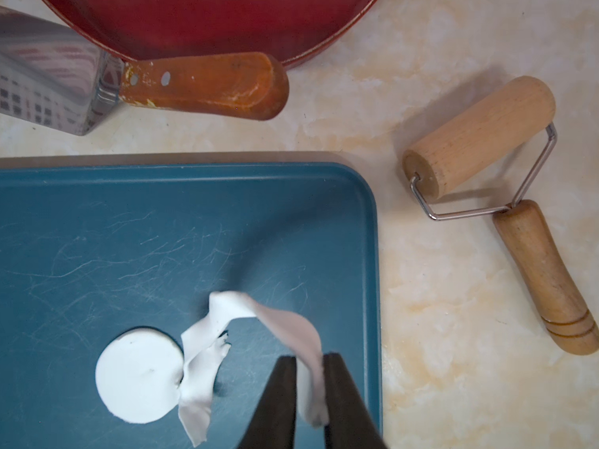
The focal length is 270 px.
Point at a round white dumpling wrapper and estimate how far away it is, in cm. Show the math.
Position in the image: (139, 367)
Edges: (95, 369), (180, 381)
Apparent span = sqrt((180 - 95)^2 + (381 - 369)^2) = 86 px
True span: about 6.2 cm
Distance from the camera = focal length * true span / apparent span = 270 * 6.2 / 86 = 19.5 cm
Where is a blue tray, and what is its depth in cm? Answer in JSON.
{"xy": [68, 255], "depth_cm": 19.6}
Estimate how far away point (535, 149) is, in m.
0.21
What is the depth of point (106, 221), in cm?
19.7
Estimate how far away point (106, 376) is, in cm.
19.2
